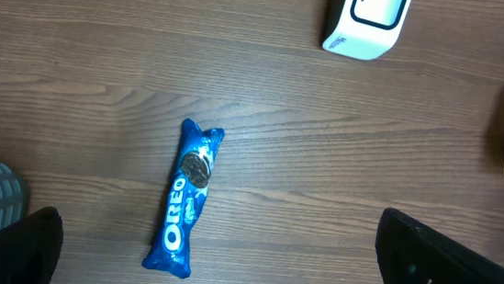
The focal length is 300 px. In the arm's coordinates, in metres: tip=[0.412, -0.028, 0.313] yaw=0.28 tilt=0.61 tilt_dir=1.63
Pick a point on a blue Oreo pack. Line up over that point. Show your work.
Blue Oreo pack: pixel (168, 257)
Where the gripper would land: (178, 175)
Error right in the image ≈ -0.010 m
Error up in the image ≈ -0.098 m
Image right, in the arm's axes = (cos(yaw), sin(yaw)) = (cos(0.28), sin(0.28)) = (0.961, 0.276)
Image up, in the arm's axes = (-sin(yaw), cos(yaw)) = (-0.276, 0.961)
Move = error right * image right + error up * image up = -0.010 * (0.961, 0.276) + (-0.098) * (-0.276, 0.961) = (0.017, -0.097) m
Target = tip + move = (0.412, -0.028) + (0.017, -0.097) = (0.429, -0.125) m
Length of the move = sqrt(0.017^2 + (-0.097)^2) = 0.098 m
Lined up to begin with (within 0.02 m)? 0.098 >= 0.02, so no
